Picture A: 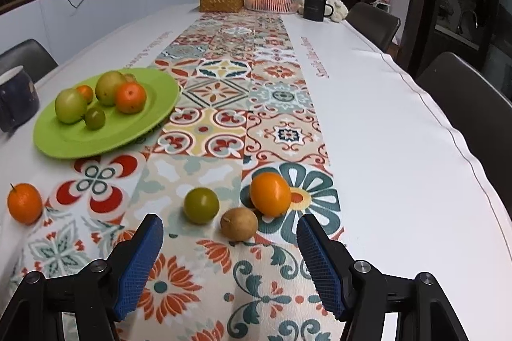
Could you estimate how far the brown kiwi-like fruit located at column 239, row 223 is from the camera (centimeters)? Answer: I'd say 16.9 centimetres.
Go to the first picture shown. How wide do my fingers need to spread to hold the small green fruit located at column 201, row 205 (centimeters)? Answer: roughly 2.9 centimetres
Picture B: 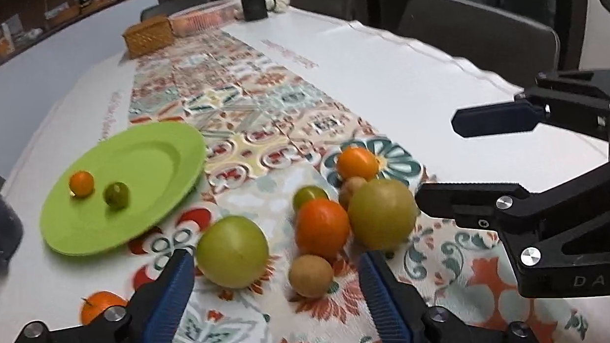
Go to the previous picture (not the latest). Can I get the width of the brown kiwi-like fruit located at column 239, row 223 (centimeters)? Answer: Around 2.8 centimetres across.
